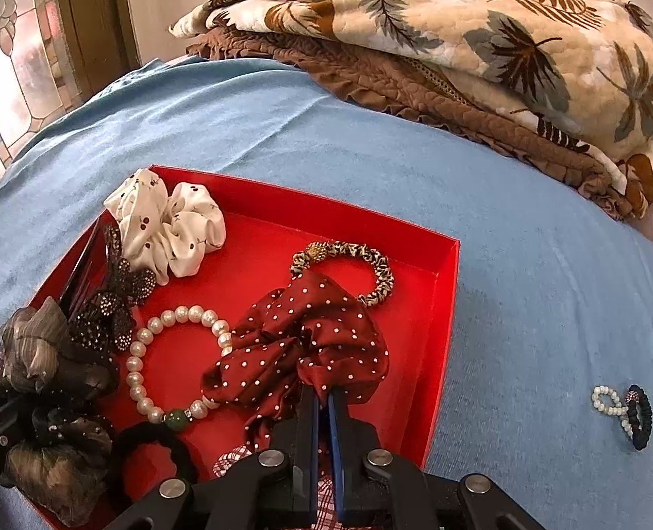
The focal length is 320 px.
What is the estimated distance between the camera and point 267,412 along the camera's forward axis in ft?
0.371

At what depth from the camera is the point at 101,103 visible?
14.77 inches

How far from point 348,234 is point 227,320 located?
0.094 m

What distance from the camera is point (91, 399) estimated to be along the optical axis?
0.100 m

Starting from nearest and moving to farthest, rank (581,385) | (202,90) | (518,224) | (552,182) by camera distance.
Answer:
1. (581,385)
2. (518,224)
3. (552,182)
4. (202,90)

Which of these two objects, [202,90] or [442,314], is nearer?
[442,314]

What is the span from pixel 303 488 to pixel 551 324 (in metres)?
0.216

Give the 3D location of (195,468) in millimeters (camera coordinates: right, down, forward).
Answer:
(-62, 94, 116)

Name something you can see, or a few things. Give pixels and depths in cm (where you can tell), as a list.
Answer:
- dark bead bracelet (639, 416)
- dark red polka-dot scrunchie (301, 347): 12.3 cm
- grey-brown organza bow (38, 342)
- folded leaf-print quilt (476, 34)
- pearl bracelet (136, 368)
- white scrunchie (167, 224): 17.7 cm

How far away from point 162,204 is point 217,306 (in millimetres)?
75

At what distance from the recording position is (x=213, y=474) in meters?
0.116

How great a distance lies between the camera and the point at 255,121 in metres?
0.339

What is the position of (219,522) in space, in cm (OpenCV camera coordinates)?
(-2.1, 5.0, 4.4)

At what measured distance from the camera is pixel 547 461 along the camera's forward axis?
0.416 feet

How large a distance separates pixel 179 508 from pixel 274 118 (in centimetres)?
37.5

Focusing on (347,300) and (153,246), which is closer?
(347,300)

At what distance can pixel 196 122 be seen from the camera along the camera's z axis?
34.3cm

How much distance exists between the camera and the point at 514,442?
0.448 feet
